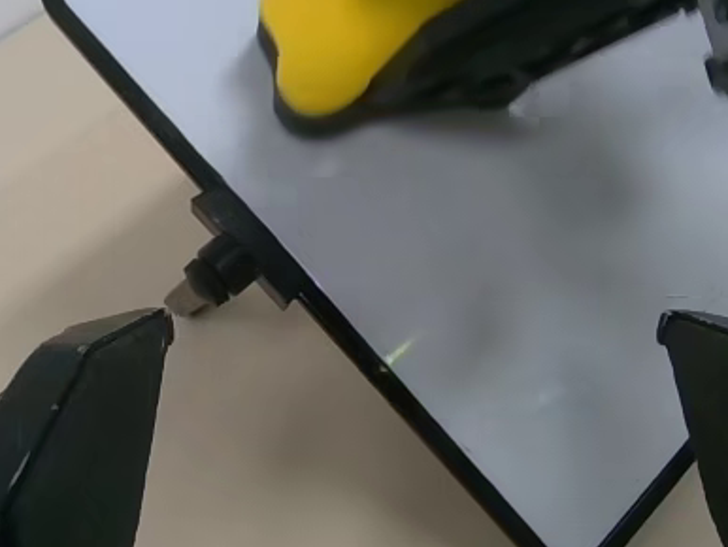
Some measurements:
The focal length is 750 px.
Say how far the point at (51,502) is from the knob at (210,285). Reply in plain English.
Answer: The point at (51,502) and the knob at (210,285) are 10.1 cm apart.
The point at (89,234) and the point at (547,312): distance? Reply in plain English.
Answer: The point at (89,234) and the point at (547,312) sit about 20.2 cm from each other.
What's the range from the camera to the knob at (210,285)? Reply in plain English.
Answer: Looking through the camera, the knob at (210,285) is about 16.5 cm away.
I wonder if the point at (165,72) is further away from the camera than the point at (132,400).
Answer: Yep.
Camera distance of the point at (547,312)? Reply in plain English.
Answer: The point at (547,312) has a depth from the camera of 18.5 cm.
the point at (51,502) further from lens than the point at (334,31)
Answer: Nope.
